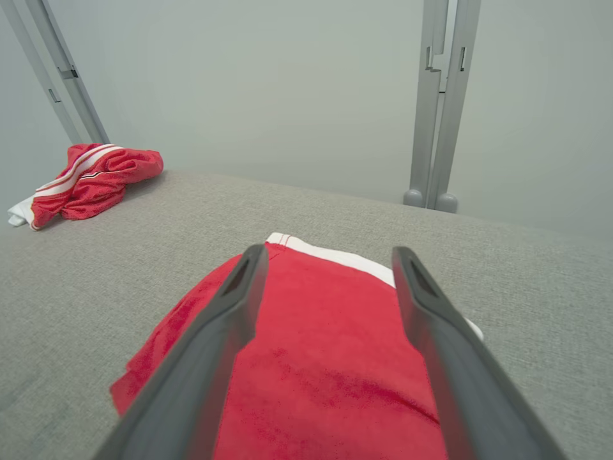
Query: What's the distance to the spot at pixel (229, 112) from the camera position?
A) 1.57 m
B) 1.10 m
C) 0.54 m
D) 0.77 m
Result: D) 0.77 m
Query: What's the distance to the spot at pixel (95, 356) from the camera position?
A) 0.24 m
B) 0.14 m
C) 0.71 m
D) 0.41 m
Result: A) 0.24 m
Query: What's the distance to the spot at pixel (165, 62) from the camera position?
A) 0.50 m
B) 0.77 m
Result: B) 0.77 m
